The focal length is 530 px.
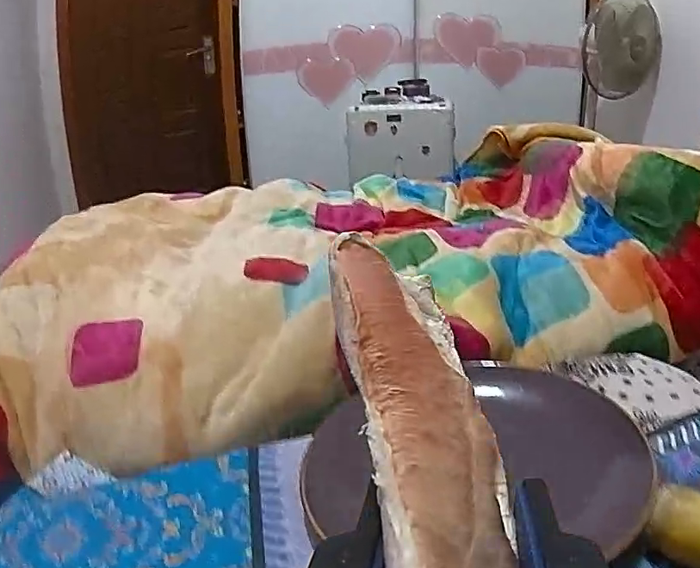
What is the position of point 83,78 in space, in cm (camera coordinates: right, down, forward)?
(-138.7, -105.9, 229.8)

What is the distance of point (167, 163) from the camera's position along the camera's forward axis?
2.537 meters

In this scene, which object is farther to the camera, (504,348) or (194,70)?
(194,70)

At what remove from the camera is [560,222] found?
32.52 inches

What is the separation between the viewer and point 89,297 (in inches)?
23.91

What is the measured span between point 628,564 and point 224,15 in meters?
2.043

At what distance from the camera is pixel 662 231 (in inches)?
25.76

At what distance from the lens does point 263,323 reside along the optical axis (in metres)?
0.561

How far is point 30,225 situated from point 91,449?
6.887 feet

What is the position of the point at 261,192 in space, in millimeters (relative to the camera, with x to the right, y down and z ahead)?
(-173, -176, 998)

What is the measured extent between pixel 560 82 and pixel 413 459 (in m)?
2.327

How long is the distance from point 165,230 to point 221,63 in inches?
50.58

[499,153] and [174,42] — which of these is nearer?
[499,153]

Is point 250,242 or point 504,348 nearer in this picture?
point 504,348

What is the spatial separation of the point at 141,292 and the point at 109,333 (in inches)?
3.28

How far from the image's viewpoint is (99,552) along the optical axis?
0.258 meters

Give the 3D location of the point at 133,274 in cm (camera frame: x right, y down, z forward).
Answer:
(-28.9, -2.0, 66.2)

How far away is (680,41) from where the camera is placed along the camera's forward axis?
1486 mm

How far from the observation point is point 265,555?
24.9cm

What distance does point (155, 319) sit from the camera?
0.567 metres

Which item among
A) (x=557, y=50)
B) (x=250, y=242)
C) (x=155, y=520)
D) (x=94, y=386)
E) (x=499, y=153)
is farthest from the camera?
(x=557, y=50)

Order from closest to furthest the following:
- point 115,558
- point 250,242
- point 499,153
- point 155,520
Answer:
point 115,558, point 155,520, point 250,242, point 499,153

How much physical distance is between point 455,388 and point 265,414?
1.298 ft
